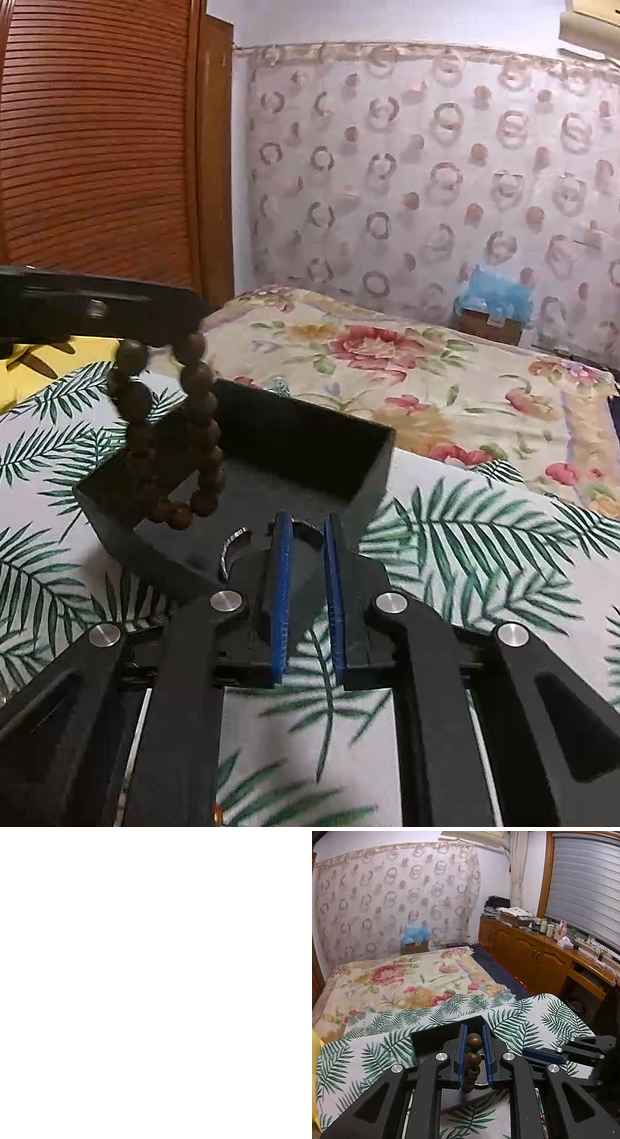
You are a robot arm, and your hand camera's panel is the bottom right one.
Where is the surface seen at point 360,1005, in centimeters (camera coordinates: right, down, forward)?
(-61.1, 10.9, 67.2)

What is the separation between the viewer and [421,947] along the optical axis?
1696 millimetres

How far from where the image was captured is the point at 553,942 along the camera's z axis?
1.247 m

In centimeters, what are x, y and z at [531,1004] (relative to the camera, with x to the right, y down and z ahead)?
(17.6, 5.3, 36.5)

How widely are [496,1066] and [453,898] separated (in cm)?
208.4

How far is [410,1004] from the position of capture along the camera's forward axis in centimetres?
72.1

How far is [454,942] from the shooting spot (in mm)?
2091

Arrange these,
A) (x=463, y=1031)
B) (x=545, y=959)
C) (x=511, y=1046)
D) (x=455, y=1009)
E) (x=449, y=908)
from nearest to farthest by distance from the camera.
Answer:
1. (x=463, y=1031)
2. (x=511, y=1046)
3. (x=455, y=1009)
4. (x=545, y=959)
5. (x=449, y=908)

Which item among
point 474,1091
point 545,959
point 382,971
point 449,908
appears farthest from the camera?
point 449,908

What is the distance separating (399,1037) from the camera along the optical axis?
25.7 cm

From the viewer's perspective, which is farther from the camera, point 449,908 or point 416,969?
point 449,908

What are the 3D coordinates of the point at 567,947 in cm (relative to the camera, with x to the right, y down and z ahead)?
(95.3, -37.3, 110.8)

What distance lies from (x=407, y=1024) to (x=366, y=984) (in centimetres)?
52.5

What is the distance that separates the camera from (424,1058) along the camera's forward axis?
0.226 metres

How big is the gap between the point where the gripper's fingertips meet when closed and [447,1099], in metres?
0.139

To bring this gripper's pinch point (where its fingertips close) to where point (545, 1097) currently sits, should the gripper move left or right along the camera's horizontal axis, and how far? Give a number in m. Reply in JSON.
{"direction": "right", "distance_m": 0.033}

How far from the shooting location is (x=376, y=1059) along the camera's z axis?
0.686 ft

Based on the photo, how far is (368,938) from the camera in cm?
151.6

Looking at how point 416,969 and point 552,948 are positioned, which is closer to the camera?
point 416,969

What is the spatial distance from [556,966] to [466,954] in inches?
33.50

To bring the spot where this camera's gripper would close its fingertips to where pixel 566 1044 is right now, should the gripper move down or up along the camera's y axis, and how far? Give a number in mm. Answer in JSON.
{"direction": "down", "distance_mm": 36}

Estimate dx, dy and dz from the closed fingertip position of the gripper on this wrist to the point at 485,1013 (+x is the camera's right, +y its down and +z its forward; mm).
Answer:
(37, 25, 200)

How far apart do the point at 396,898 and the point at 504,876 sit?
161.8cm

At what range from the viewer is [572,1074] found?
19.4cm

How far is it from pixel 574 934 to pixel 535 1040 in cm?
152.3

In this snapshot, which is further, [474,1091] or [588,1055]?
[474,1091]

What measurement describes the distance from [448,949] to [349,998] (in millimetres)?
951
